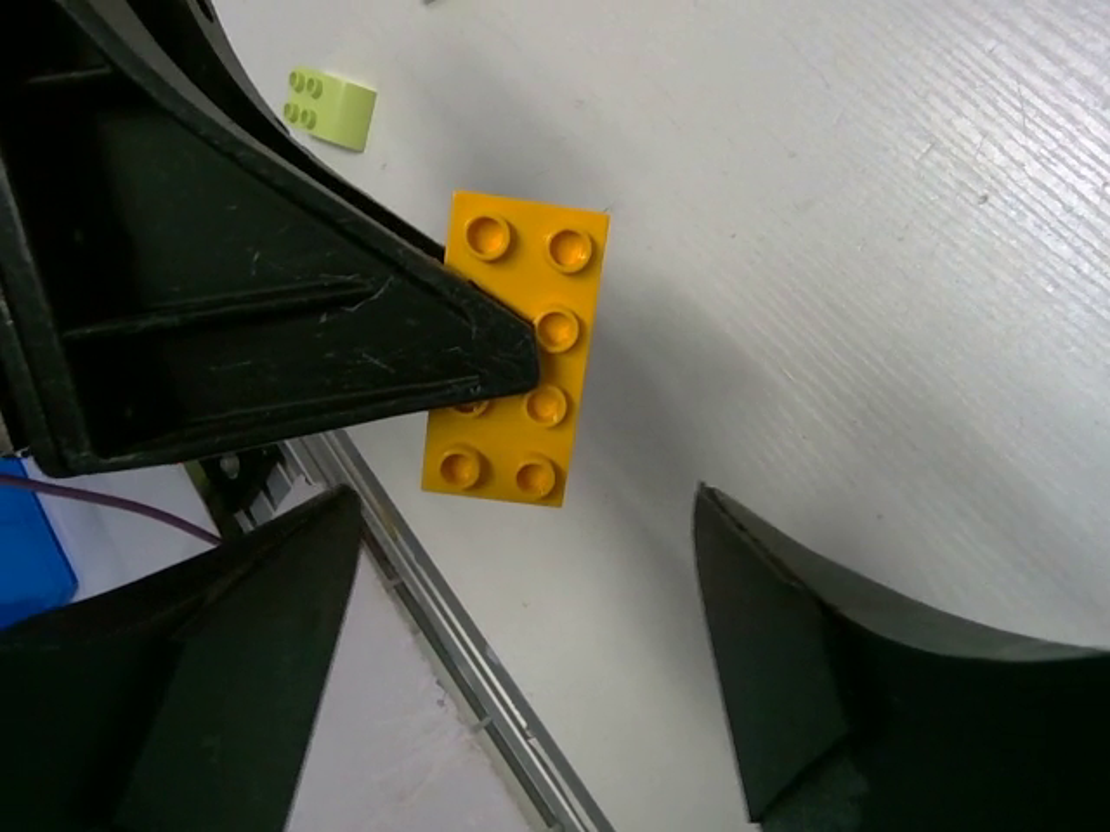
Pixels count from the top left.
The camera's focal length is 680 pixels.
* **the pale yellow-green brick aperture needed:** 3.4 cm
